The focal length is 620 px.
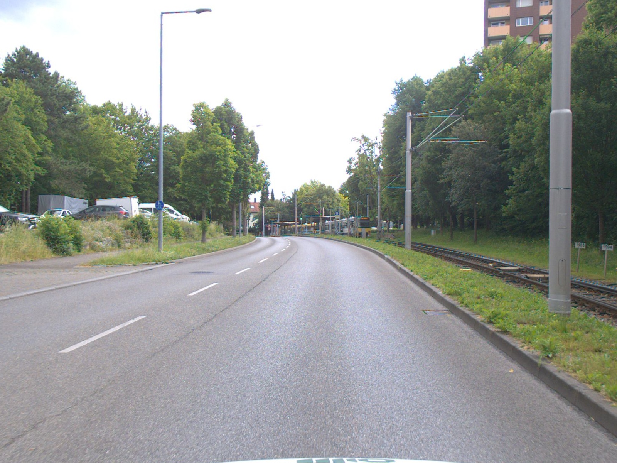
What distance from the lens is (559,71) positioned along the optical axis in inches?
380

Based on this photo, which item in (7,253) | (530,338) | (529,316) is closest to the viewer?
(530,338)

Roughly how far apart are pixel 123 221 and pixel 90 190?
3506cm

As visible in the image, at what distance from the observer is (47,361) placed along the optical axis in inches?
274

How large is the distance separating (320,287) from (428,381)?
9169 mm

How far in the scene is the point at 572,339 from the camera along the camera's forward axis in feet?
24.0

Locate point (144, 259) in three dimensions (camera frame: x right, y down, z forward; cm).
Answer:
(-637, 102, 2415)

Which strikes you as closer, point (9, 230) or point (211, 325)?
point (211, 325)

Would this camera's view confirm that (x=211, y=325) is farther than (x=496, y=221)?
No

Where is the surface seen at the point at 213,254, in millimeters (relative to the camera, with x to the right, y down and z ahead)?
(-4997, 1135, 32744)

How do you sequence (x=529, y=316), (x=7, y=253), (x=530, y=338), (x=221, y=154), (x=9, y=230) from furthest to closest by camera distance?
(x=221, y=154), (x=9, y=230), (x=7, y=253), (x=529, y=316), (x=530, y=338)

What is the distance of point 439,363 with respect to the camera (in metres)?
7.02

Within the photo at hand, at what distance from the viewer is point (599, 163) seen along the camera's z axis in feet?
88.9

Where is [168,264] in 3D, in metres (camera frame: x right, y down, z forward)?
(-5.49, 1.21, 24.47)

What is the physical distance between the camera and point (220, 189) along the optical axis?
36.5 metres

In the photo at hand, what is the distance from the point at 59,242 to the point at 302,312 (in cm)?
1817

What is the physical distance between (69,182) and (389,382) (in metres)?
68.4

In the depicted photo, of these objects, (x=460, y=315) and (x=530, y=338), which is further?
(x=460, y=315)

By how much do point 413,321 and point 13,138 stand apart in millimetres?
45519

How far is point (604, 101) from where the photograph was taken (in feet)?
90.4

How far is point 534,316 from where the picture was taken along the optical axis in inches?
361

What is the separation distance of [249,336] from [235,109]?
142 feet

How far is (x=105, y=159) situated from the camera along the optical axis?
68717 millimetres
